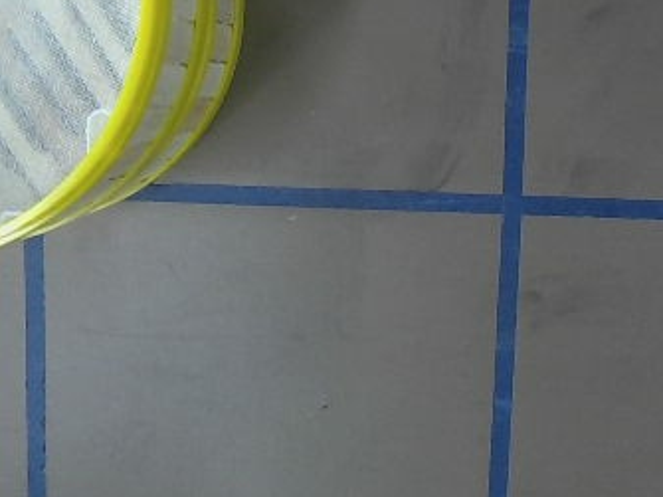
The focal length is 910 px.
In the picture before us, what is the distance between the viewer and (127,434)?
0.505m

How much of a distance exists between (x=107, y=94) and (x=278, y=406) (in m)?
0.190

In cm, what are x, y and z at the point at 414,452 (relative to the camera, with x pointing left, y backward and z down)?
(-4.4, -48.3, 10.6)

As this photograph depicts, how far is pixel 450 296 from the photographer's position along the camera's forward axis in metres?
0.466

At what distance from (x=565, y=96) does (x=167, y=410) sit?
26.2 centimetres

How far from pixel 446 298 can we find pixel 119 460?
0.193 metres

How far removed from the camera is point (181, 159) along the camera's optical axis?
47.5 centimetres

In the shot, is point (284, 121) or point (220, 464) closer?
point (284, 121)

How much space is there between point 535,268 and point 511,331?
3.5cm

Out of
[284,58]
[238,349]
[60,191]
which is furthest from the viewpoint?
[238,349]

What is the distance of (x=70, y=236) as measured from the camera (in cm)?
49.1

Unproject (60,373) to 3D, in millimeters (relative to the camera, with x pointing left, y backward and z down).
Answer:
(140, -504, 64)

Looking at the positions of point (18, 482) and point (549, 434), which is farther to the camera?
point (18, 482)

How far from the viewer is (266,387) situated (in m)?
0.489

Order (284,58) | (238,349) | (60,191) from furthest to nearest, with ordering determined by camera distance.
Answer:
(238,349) > (284,58) > (60,191)

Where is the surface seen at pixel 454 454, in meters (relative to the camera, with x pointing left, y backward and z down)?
(-0.064, -0.480, 0.107)

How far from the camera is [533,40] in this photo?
1.437 feet

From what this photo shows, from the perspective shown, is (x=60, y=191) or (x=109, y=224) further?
(x=109, y=224)

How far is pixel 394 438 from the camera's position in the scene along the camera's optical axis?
484 millimetres

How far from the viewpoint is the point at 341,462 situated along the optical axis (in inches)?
19.30

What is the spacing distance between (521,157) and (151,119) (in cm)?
18.2

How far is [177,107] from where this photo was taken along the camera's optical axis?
39.6 centimetres

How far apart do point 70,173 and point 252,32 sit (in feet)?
0.469
